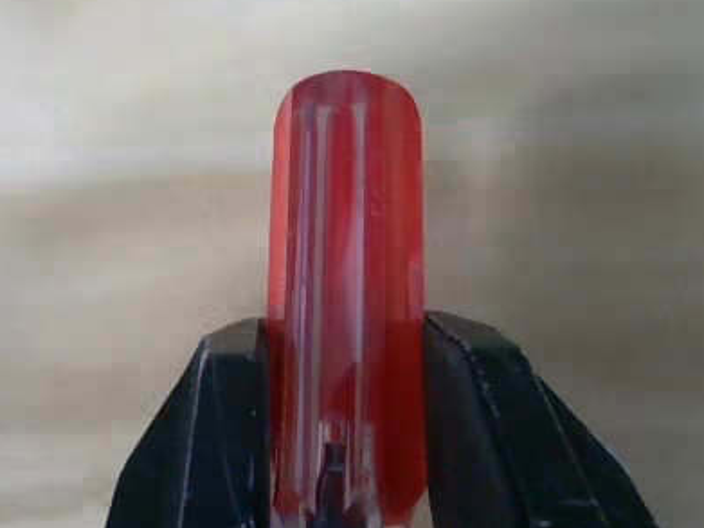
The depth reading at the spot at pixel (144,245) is 14.9 cm.
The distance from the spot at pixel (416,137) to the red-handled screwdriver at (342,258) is 2.5 cm.
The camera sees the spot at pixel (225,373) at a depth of 8.0 cm.
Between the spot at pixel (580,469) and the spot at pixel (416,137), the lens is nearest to the spot at pixel (580,469).
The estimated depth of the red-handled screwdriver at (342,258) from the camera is 9.9 cm.
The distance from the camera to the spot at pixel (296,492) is 9.3 cm.
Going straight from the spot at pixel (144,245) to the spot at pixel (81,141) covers 3.3 cm.
